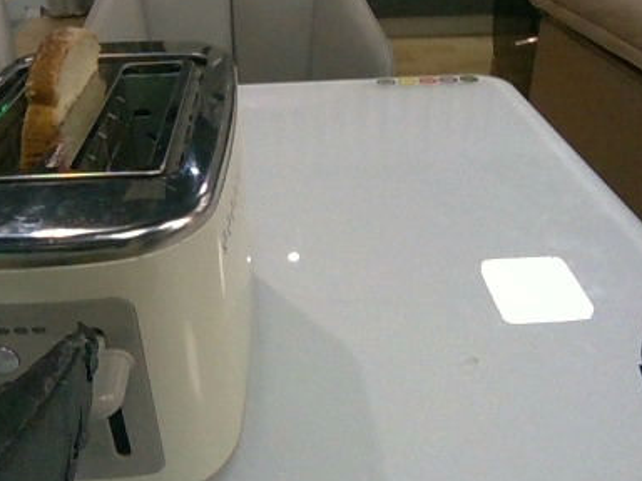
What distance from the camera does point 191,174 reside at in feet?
0.955

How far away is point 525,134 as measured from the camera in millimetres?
761

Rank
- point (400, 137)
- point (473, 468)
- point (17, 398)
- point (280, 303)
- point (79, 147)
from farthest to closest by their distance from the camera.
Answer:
point (400, 137) > point (280, 303) > point (473, 468) > point (79, 147) > point (17, 398)

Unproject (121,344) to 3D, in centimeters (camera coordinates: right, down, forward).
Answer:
(-8.3, 4.3, 27.6)

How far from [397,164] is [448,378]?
29.9 centimetres

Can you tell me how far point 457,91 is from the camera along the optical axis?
860 mm

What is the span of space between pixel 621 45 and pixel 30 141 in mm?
1385

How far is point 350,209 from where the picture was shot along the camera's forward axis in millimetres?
630

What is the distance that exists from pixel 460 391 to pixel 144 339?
243 mm

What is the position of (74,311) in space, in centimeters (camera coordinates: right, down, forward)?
(-9.9, 2.8, 26.4)

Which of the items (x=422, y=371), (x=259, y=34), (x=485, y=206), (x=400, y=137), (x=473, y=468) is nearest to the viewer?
(x=473, y=468)

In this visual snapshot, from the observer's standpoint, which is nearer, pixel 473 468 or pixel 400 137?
pixel 473 468

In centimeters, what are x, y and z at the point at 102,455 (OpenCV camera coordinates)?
(-10.2, 10.0, 31.3)

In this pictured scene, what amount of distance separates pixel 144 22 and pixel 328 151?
0.470 meters

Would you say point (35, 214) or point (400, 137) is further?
point (400, 137)

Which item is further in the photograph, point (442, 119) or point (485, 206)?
point (442, 119)

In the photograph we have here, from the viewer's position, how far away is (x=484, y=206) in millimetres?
634

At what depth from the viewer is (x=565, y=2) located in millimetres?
1637

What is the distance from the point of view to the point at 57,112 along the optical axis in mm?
331

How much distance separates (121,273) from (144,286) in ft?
0.038

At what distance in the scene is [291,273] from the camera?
0.549 meters

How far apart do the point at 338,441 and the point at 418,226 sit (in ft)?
0.813

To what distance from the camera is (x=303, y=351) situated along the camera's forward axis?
476 millimetres
